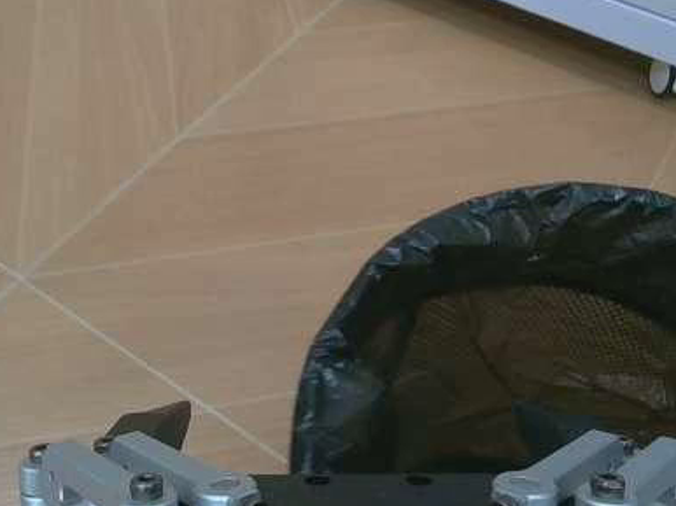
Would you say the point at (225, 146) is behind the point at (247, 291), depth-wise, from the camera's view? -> yes
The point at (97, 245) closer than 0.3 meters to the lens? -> no
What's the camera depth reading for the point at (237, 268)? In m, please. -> In camera coordinates, the point at (237, 268) has a depth of 0.571 meters.
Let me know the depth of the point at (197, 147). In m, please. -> The point at (197, 147) is at a depth of 0.651 meters.
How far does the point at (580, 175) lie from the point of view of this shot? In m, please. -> Along the camera's viewing axis, the point at (580, 175) is 0.657 meters out.
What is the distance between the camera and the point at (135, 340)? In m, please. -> The point at (135, 340) appears at a camera distance of 0.525 meters.
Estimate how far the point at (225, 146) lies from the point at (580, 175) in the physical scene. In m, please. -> Measured in 3D, the distance from the point at (580, 175) to the point at (225, 146) is 0.337 meters.
